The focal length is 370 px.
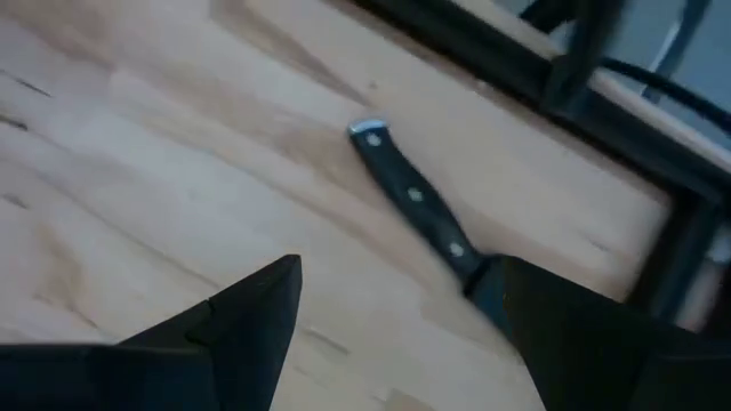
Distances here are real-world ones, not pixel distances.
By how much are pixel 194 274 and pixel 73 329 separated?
6.8cm

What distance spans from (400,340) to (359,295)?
3.6 cm

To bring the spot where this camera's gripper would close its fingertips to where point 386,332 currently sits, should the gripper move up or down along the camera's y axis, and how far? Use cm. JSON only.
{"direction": "down", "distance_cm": 5.3}

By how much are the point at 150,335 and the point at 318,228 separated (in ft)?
0.48

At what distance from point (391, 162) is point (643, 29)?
176 mm

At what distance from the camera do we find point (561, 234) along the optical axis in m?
0.22

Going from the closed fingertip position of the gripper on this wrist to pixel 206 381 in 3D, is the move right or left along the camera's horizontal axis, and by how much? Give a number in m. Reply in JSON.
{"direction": "left", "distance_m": 0.035}

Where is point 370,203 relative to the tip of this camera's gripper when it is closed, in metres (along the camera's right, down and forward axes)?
(-0.008, -0.021, 0.101)

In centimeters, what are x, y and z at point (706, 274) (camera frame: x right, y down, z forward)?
(20.1, 4.0, 21.7)

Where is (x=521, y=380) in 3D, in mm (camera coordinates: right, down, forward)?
(93, 103, 220)

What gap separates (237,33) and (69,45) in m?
0.09

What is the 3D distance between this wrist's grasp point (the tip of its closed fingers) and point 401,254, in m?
0.10

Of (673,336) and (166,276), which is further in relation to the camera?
(166,276)

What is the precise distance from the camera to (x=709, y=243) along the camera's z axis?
21.6cm

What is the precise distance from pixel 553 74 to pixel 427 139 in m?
0.08

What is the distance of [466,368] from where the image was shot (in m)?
0.22

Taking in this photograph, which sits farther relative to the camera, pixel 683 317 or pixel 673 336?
pixel 683 317

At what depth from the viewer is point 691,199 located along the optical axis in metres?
0.22

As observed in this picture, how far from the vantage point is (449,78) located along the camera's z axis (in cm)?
21.6

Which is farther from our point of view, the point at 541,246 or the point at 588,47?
the point at 541,246

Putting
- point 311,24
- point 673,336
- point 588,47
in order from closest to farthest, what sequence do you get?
1. point 673,336
2. point 588,47
3. point 311,24

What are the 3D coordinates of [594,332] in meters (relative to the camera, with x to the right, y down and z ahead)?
(0.042, 0.023, 0.068)

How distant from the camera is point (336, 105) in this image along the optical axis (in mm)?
209

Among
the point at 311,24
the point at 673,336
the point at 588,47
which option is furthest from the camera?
the point at 311,24

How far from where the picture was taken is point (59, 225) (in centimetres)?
19.3

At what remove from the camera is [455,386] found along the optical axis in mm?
216

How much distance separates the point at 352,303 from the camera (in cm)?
20.9
